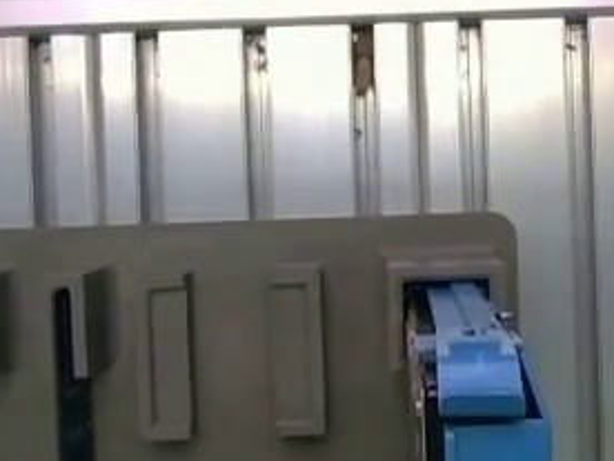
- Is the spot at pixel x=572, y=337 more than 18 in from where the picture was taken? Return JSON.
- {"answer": false}
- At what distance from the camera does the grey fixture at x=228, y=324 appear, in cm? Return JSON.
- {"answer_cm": 32.7}
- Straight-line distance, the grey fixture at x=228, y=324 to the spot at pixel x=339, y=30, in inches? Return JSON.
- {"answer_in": 4.5}
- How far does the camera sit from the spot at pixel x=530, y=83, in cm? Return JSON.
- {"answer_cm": 32.0}
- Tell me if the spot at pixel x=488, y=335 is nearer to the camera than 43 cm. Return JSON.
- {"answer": true}
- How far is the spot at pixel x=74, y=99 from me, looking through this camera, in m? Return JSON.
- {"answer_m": 0.337}
